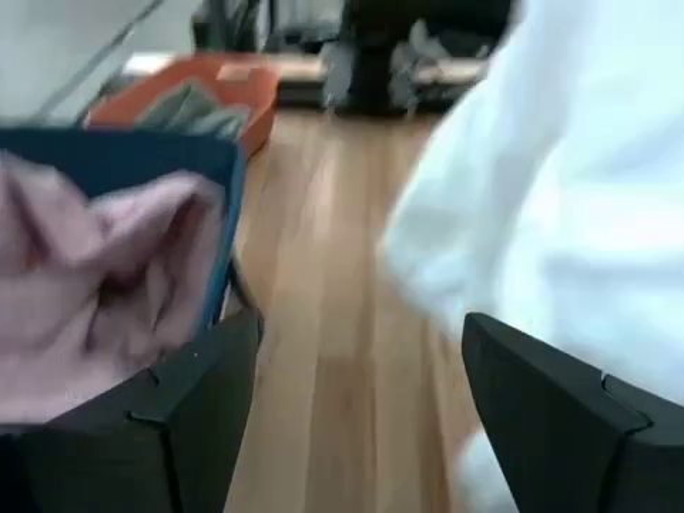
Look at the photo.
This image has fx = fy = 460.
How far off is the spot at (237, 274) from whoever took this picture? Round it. 28 centimeters.
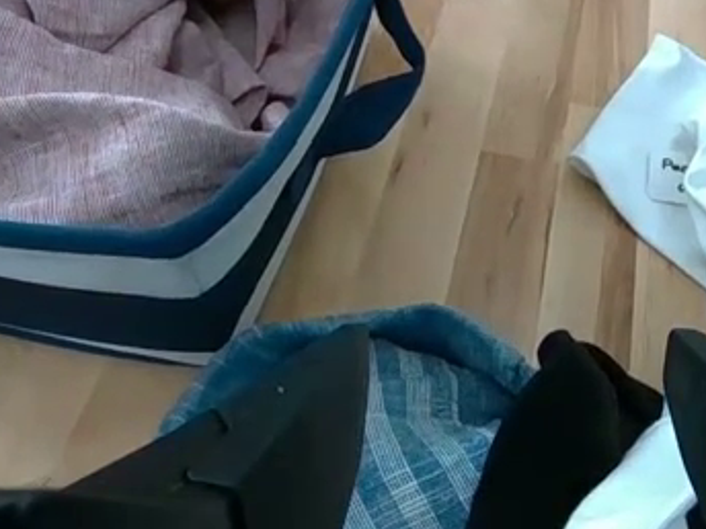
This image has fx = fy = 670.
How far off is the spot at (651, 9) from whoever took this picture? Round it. 42 centimeters.
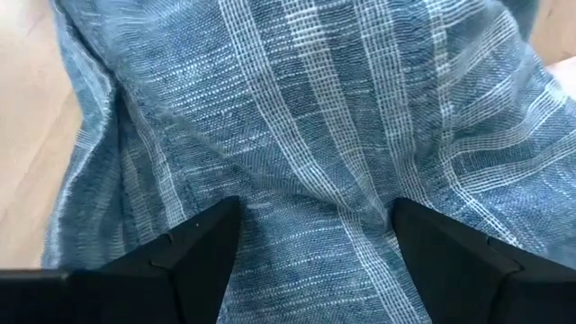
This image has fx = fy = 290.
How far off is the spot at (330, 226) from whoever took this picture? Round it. 10 centimeters.
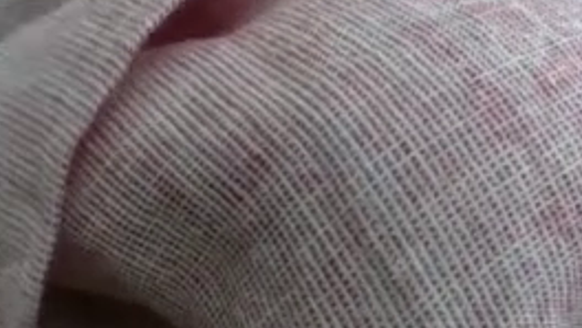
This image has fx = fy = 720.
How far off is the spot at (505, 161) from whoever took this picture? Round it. 8 centimeters.
